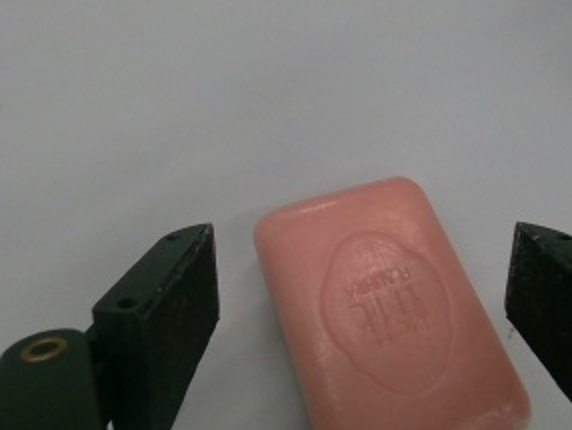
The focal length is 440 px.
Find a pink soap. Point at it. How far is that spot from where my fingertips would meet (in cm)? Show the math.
Where the fingertips would meet: at (355, 255), depth ≈ 11.4 cm
Pink soap: at (417, 397), depth ≈ 10.2 cm
Ahead = object depth − fingertip depth = 10.2 − 11.4 = -1.2 cm
Right of the fingertips ≈ 1.4 cm
Down from the fingertips ≈ 3.3 cm
Distance = √(ahead² + right² + down²) = √((-1.2)² + 1.4² + 3.3²) = 3.8 cm
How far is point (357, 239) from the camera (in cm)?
11.8
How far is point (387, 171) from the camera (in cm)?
16.2
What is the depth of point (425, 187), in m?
0.16
